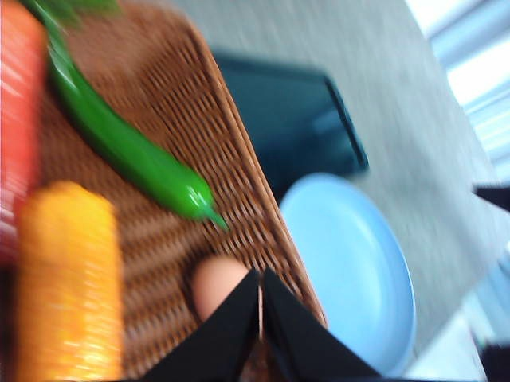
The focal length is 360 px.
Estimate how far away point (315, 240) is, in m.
0.374
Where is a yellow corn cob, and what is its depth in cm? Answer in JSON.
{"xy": [69, 309], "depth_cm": 16.4}
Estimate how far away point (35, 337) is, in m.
0.159
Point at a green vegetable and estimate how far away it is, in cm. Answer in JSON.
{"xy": [142, 162], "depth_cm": 23.9}
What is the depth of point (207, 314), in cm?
23.0
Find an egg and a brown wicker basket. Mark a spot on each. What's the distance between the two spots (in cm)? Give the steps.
Egg: pixel (217, 276), depth ~ 23.7 cm
Brown wicker basket: pixel (144, 57), depth ~ 29.0 cm
Offset across the image ~ 17.5 cm
Depth offset = 29.0 - 23.7 = 5.3 cm
Total distance = sqrt(offset across the image**2 + depth offset**2) = sqrt(17.5**2 + 5.3**2) = 18.3 cm
